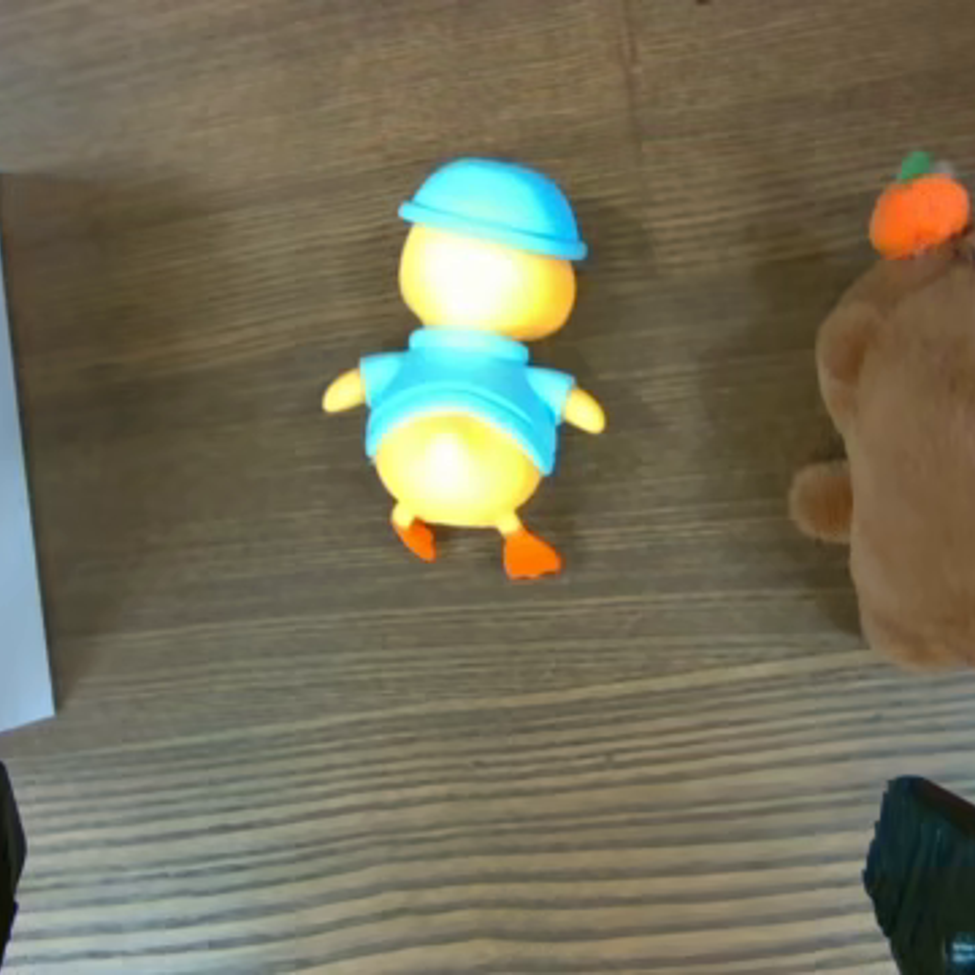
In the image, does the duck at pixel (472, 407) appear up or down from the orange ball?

down

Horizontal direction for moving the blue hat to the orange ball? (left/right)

right

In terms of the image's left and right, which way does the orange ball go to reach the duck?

left

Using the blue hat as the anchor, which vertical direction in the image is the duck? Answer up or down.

down

